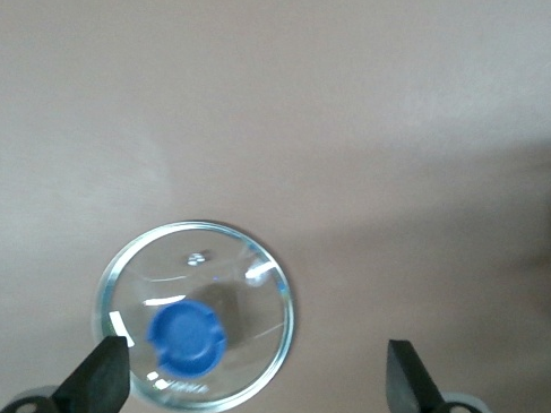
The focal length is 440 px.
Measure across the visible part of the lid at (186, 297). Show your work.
Real span ≈ 17.2 cm
Opposite edges: (144, 234), (250, 395)
Span in the image = √((250 − 144)² + (395 − 234)²) = 193 px
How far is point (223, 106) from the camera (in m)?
0.381
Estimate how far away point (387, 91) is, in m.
0.388
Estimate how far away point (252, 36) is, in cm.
38.0
